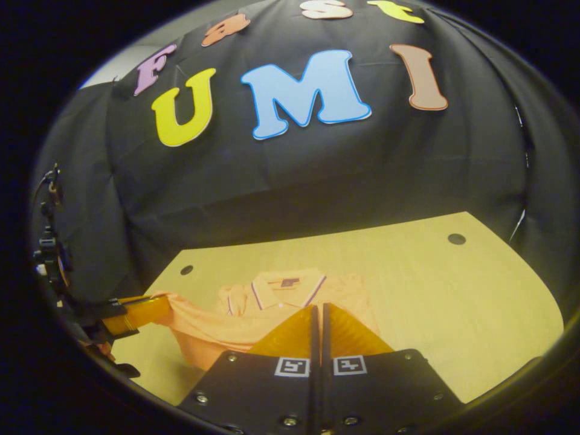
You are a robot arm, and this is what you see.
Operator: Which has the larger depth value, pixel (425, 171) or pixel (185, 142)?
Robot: pixel (185, 142)
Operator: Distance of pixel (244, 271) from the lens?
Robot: 19.3 inches
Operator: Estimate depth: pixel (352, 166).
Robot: 19.3 inches
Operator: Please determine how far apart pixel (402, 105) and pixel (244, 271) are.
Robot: 26.5 inches
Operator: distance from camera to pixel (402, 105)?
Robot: 14.8 inches
